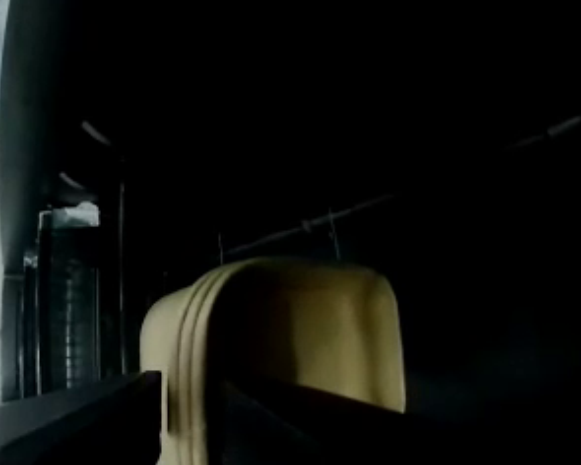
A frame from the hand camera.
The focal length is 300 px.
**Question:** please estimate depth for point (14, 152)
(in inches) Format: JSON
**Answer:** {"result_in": 5}

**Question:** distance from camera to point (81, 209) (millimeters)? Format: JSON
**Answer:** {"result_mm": 233}

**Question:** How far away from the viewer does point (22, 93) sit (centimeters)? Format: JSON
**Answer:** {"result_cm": 10}

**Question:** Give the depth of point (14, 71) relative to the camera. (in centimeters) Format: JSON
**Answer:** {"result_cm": 9}

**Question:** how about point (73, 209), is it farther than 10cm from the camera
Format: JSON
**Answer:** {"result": true}

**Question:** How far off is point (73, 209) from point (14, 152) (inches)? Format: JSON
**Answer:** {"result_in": 4}

